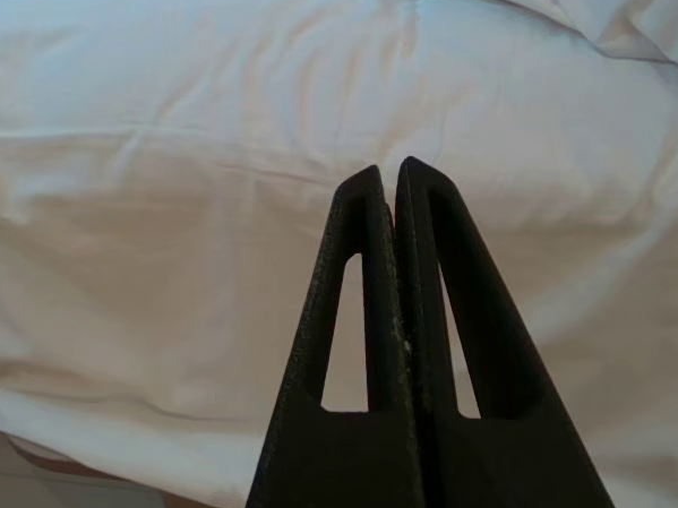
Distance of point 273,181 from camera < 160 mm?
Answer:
no
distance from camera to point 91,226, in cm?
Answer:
roughly 43.7 cm
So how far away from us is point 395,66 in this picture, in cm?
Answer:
roughly 42.0 cm
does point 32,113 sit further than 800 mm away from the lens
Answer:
no
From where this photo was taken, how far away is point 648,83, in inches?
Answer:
roughly 15.3 in
